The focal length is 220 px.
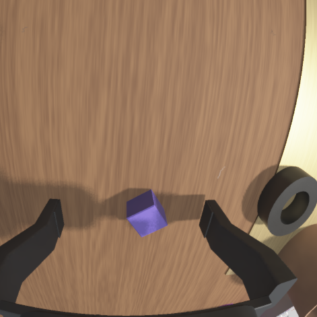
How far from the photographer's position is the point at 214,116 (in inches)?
5.39

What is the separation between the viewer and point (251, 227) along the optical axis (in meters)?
0.18

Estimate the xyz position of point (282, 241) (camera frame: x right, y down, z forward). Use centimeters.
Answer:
(13.7, 8.6, 19.8)

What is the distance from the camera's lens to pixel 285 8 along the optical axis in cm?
11.3

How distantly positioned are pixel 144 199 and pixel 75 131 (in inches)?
2.48

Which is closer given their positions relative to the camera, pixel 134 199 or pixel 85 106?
pixel 85 106

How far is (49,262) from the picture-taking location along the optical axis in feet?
0.56

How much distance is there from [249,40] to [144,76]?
0.242 ft

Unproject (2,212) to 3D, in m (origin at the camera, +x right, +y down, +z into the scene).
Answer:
(-0.127, 0.046, 0.143)

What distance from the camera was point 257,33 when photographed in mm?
119

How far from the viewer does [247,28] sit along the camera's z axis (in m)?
0.12

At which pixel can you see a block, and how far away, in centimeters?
(146,213), 13.4 centimeters

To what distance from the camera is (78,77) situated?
11.5 centimetres

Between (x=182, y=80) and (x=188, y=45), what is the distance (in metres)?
0.02

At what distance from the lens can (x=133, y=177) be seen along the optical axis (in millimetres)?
145

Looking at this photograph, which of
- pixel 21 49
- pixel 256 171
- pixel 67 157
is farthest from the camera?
pixel 256 171

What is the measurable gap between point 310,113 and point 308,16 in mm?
74
